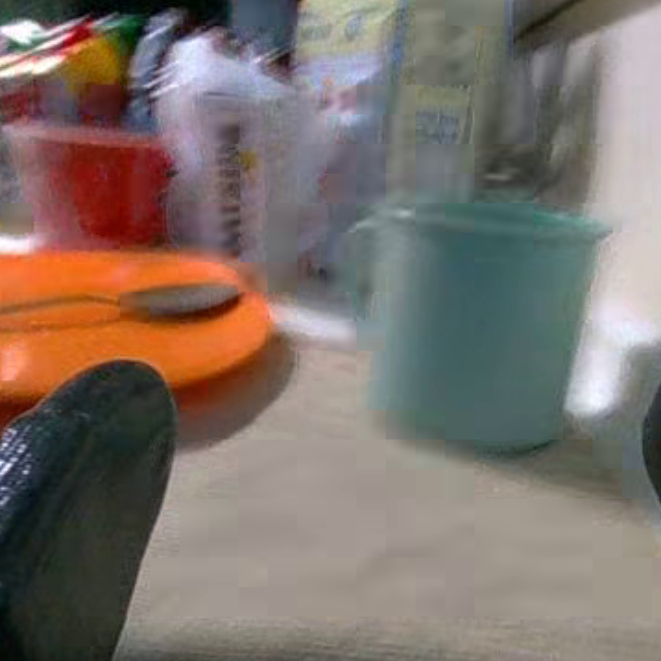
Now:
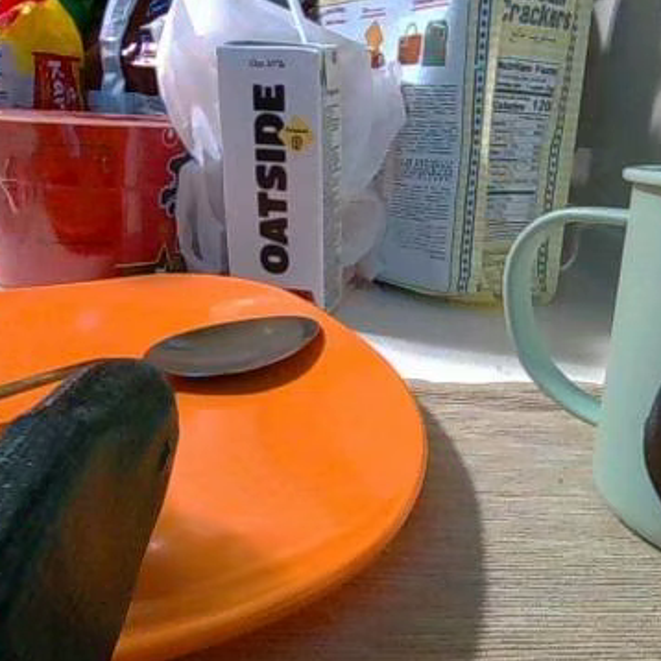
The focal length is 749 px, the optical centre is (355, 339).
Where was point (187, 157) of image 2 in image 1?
[175, 170]
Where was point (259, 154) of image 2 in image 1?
[221, 172]
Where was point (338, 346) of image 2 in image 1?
[246, 307]
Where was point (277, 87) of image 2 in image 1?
[235, 127]
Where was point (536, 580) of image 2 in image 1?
[291, 430]
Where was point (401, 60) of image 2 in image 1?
[341, 106]
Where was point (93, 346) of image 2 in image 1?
[87, 296]
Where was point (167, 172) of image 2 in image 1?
[162, 180]
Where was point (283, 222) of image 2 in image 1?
[236, 220]
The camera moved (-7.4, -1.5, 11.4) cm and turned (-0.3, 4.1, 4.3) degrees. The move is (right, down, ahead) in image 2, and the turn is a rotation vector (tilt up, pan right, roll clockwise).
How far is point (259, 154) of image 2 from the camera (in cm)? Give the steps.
In image 1: (221, 172)
Lens distortion: small
With the camera's turn undone = (221, 172) rotated by (0.3, -4.1, -4.3) degrees = (152, 178)
Shift in x = 152 − 259 = -107 px
Pixels from centre = 152 − 355 = -203 px
Depth = (focal length × move right − pixels from centre × move ahead) / shift = (749 × (-7.4) − (-203) × 11.4) / (-107) = (-5542.6 − (-2314.2)) / (-107) = -3228.4 / (-107) = 30.2 cm
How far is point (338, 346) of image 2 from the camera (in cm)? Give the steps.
In image 1: (246, 307)
Lens distortion: small
With the camera's turn undone = (246, 307) rotated by (0.3, -4.1, -4.3) degrees = (188, 313)
Shift in x = 188 − 338 = -150 px
Pixels from centre = 188 − 355 = -167 px
Depth = (focal length × move right − pixels from centre × move ahead) / shift = (749 × (-7.4) − (-167) × 11.4) / (-150) = (-5542.6 − (-1903.8)) / (-150) = -3638.8 / (-150) = 24.3 cm
